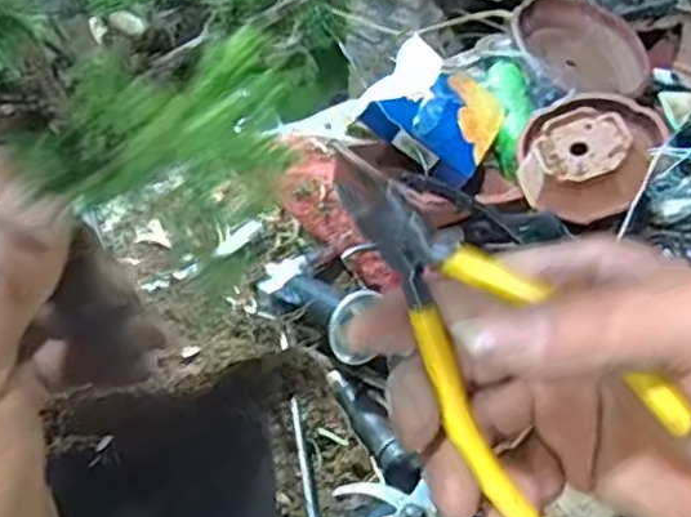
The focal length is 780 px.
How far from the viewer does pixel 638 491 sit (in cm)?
24.9

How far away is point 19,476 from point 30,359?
0.072m

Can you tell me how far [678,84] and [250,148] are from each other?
1.419ft

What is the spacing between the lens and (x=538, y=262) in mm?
251

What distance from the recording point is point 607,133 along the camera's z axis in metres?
0.634

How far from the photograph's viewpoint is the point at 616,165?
61.2 centimetres

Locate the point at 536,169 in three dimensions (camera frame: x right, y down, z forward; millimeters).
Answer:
(158, -73, 641)

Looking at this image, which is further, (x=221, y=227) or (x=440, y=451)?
(x=221, y=227)

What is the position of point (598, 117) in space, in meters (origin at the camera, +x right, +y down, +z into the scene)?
(0.209, -0.116, 0.643)

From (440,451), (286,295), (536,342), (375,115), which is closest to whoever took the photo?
(536,342)

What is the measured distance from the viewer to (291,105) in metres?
1.751

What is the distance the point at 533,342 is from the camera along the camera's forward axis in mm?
205

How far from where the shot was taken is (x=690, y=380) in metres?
0.209

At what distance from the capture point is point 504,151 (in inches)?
28.96

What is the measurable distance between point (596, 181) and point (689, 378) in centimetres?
43.0

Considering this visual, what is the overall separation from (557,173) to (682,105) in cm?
20.0

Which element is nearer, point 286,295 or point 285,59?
point 286,295

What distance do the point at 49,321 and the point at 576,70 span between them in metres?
0.724

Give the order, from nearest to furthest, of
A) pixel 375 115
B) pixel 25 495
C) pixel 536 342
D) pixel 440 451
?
pixel 25 495, pixel 536 342, pixel 440 451, pixel 375 115

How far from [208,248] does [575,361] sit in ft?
1.556

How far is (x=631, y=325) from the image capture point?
0.204 metres

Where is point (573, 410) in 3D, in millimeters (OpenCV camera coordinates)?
(78, 52, 265)

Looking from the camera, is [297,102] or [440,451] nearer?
[440,451]
